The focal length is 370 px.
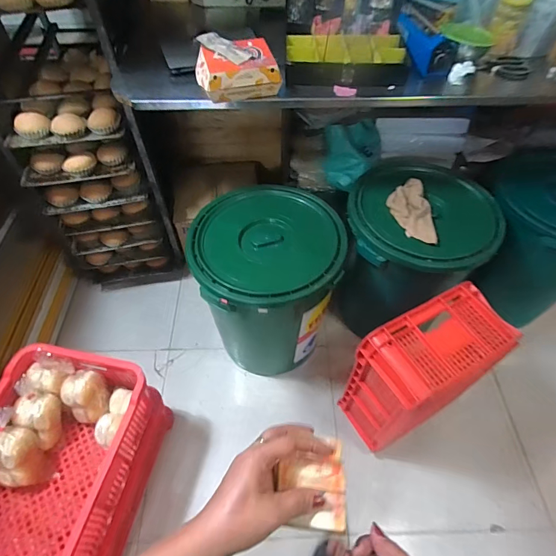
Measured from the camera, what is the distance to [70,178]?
45.66 inches

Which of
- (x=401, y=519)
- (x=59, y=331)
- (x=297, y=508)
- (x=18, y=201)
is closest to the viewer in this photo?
(x=297, y=508)

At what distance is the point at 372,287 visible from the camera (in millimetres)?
1339

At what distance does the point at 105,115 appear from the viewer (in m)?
1.109

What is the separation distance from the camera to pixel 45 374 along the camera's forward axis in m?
0.999

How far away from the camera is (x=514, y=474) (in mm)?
1104

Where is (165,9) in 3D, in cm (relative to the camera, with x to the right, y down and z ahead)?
(-37.6, -89.9, 124.8)

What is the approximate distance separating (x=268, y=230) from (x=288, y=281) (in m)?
0.165

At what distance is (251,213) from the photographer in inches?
42.81

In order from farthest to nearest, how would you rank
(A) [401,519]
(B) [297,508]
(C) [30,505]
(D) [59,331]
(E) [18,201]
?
(D) [59,331] > (E) [18,201] > (A) [401,519] > (C) [30,505] > (B) [297,508]

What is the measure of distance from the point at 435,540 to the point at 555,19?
140.1 cm

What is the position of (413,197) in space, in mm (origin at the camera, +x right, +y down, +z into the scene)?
(402, -241, 1108)

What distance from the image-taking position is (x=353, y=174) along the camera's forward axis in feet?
4.286

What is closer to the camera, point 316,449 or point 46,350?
point 316,449

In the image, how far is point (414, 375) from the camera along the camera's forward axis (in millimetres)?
823

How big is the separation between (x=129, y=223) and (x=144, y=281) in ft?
1.267

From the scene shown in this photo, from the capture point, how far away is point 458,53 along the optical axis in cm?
96.4

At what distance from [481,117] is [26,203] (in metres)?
1.700

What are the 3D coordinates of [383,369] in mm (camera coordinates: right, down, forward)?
(244, 212, 860)

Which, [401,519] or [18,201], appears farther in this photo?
[18,201]

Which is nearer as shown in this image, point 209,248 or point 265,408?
point 209,248

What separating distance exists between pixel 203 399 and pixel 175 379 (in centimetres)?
12.9

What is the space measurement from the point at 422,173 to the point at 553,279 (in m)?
0.495
